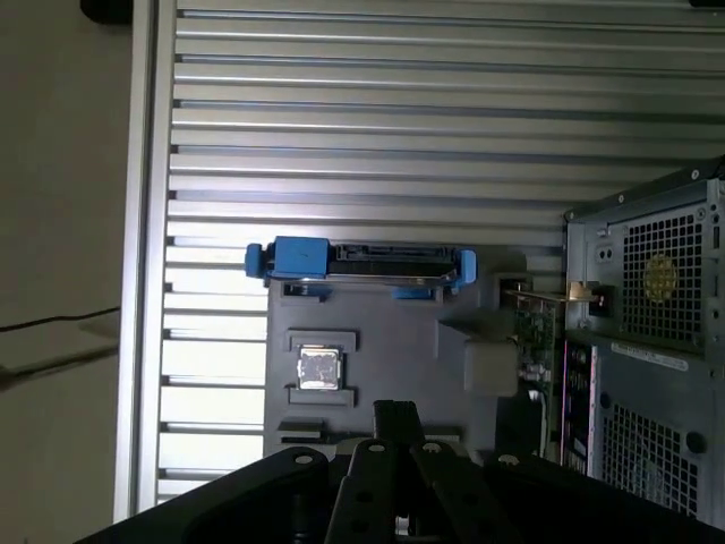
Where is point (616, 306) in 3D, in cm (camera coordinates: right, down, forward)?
(18.4, 2.1, 32.3)

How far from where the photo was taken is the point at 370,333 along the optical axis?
372 mm

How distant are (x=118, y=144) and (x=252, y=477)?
52.86 inches

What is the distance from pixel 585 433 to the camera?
1.091ft

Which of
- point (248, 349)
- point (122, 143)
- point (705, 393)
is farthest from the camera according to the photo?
point (122, 143)

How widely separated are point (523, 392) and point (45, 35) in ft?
5.02

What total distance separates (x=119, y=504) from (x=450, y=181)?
391mm

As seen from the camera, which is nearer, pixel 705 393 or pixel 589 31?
pixel 705 393

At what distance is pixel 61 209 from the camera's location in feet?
3.92

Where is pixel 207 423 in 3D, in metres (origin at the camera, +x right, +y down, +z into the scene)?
(-0.132, 0.124, 0.378)

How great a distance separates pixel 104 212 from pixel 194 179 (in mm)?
987

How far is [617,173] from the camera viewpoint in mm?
385

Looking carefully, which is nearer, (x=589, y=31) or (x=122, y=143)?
(x=589, y=31)

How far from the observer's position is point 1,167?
120.0 cm

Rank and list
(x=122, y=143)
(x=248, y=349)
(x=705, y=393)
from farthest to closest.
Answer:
(x=122, y=143)
(x=248, y=349)
(x=705, y=393)

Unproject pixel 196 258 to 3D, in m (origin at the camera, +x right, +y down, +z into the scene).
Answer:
(-0.142, -0.016, 0.381)

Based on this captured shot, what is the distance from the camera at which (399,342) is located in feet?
1.22

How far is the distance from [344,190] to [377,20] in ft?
0.50

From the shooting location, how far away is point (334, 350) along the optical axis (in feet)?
1.18

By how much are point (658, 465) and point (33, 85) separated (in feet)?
5.14

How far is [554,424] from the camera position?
1.256ft

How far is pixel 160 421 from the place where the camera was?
0.38 metres

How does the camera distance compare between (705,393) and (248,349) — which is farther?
(248,349)
